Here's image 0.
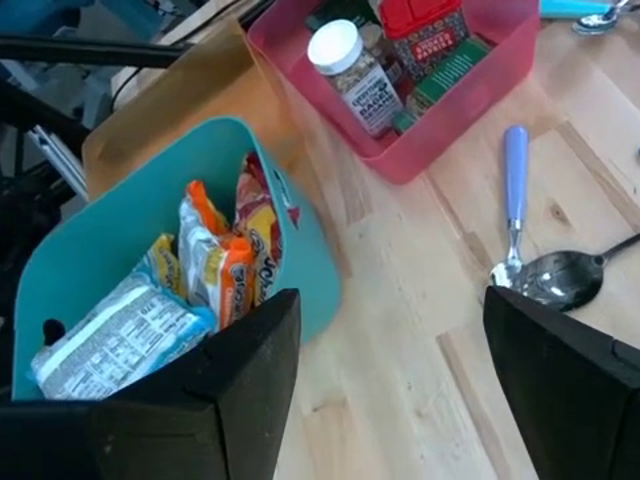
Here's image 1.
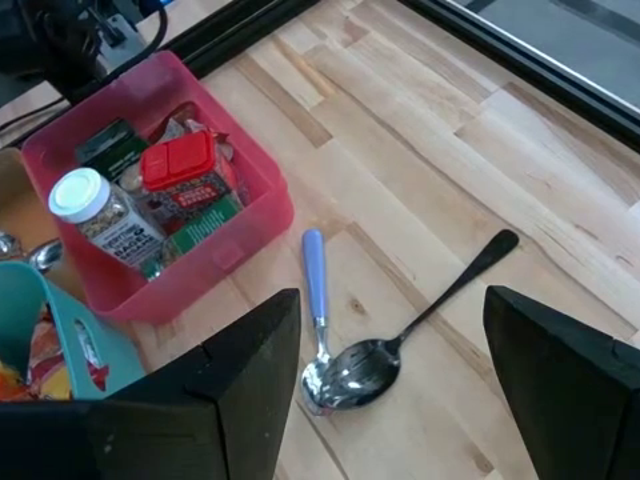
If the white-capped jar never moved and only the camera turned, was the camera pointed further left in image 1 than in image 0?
no
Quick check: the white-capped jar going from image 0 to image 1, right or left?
left
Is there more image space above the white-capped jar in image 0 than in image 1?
no
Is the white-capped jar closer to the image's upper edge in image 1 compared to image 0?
no
